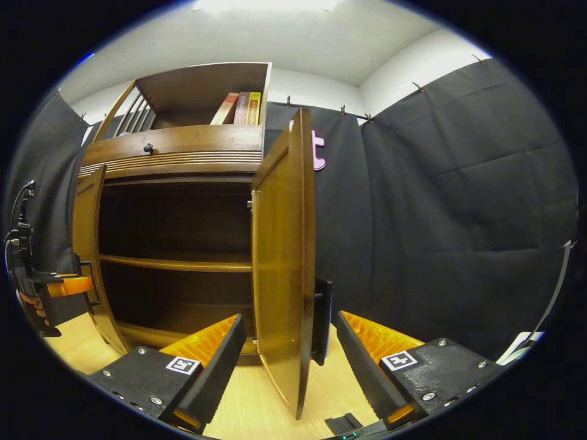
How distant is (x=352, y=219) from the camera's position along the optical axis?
1134mm

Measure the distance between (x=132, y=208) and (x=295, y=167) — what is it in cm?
89.4

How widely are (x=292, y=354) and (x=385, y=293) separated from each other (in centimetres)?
102.1

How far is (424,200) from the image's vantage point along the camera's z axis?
804mm

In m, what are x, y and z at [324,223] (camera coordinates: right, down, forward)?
(0.176, 0.025, 1.105)

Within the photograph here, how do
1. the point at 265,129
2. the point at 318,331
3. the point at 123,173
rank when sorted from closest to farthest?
the point at 318,331 → the point at 123,173 → the point at 265,129

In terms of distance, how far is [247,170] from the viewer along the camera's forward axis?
1.435 feet

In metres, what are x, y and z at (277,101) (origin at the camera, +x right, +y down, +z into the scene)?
(-0.103, -1.018, 1.223)

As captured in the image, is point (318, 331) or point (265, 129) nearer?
point (318, 331)

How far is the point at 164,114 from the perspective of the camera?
78.3 centimetres

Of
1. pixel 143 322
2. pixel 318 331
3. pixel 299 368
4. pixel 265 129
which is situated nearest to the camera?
pixel 299 368

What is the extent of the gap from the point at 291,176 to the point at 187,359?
190 millimetres

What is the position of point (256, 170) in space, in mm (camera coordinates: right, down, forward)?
(-86, -131, 440)

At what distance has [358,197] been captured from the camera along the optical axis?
3.796 ft

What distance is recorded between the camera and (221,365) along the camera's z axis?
76mm

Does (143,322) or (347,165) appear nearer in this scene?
(143,322)

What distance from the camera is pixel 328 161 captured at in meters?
1.162

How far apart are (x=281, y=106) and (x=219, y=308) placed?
1.450m

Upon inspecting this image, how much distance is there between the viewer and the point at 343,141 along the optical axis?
1204 millimetres

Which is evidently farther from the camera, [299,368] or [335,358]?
[335,358]

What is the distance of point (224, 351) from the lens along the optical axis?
87mm

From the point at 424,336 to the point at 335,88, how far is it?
9.869ft

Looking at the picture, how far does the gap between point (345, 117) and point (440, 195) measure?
0.965 metres
